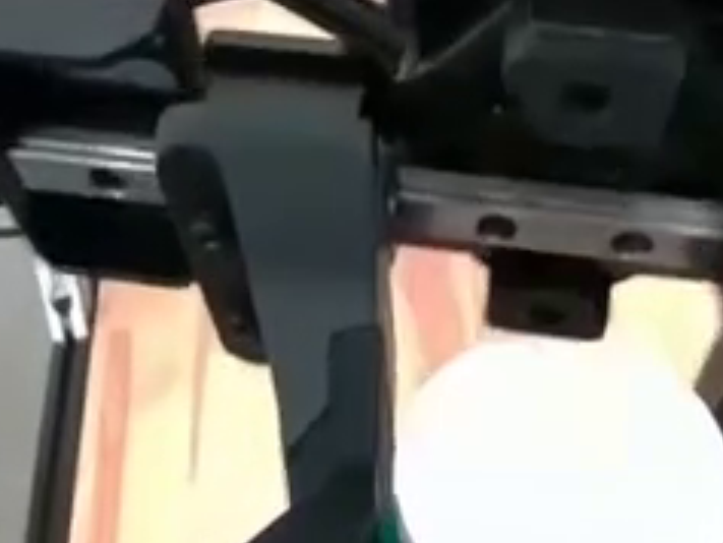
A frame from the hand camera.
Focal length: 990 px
Assess if pixel (413, 422) is at a larger distance from the camera than pixel (547, 93).
1: No
2: Yes
Answer:
1: No
Estimate the true distance between pixel (590, 254) and pixel (547, 93).
1: 1.8 centimeters
2: 1.0 centimeters
3: 3.0 centimeters
4: 5.0 centimeters
Answer:
3: 3.0 centimeters
What is the distance between the camera and pixel (315, 93)?
1: 28.6 centimeters
2: 13.4 centimeters
3: 61.2 centimeters
Answer:
2: 13.4 centimeters
